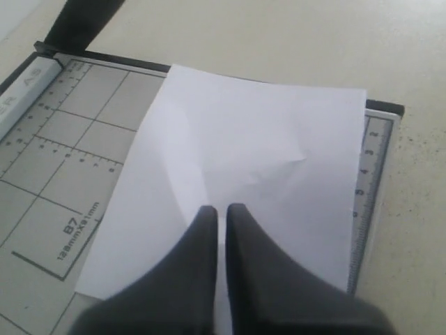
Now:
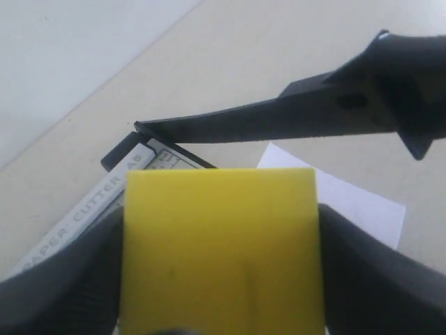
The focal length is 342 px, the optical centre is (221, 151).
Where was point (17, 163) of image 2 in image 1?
out of view
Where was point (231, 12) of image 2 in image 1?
out of view
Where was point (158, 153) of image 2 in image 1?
[66, 65]
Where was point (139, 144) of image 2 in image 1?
[38, 57]
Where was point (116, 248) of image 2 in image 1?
on the gripper
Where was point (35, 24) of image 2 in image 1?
out of view
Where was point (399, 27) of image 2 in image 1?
out of view
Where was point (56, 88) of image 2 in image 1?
out of view
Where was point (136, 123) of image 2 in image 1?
[36, 43]
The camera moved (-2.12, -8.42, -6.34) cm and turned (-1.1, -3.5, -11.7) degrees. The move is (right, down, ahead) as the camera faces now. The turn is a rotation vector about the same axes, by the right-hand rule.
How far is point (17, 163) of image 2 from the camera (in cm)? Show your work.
In image 1: out of view, so can't triangulate
Depth ≈ 37.0 cm
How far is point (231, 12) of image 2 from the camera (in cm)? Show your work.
In image 1: out of view, so can't triangulate
Depth ≈ 47.0 cm
